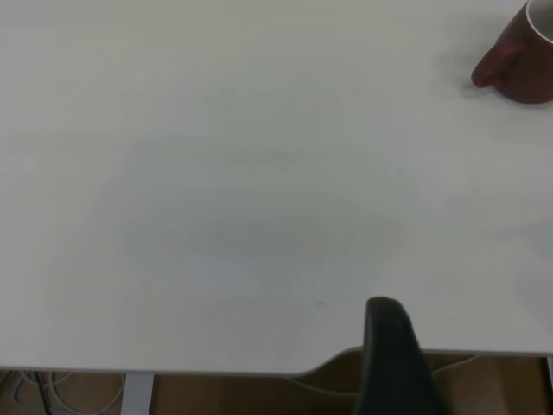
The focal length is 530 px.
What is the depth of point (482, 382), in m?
1.212
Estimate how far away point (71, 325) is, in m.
0.457
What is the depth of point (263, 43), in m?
0.611
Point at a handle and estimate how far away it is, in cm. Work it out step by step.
Location: (485, 77)
Endpoints: (477, 87), (513, 41)
Apparent span = √((513 - 477)² + (87 - 41)²) = 58 px
Physical span ≈ 6.1 cm
Depth = focal length · physical span / apparent span = 530 · 6.1 / 58 = 55.7 cm
